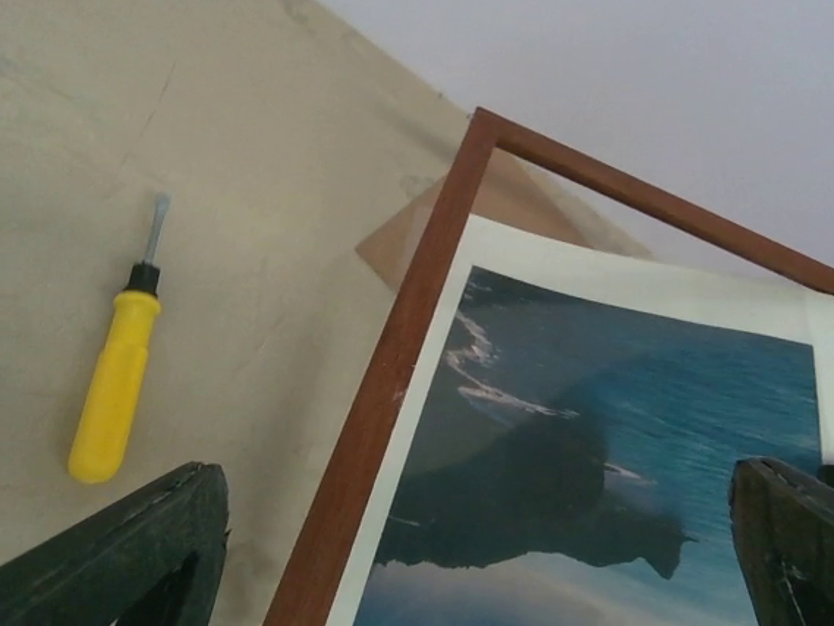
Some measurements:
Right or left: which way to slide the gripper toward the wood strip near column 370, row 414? left
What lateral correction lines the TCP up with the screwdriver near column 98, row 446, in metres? 0.142 m left
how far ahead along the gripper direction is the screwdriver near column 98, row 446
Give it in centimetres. around 9.5 cm
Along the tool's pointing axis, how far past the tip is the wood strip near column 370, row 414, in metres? around 0.142 m
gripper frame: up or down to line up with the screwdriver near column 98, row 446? down
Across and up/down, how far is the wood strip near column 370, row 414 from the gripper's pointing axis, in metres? 0.049 m left, 0.093 m down
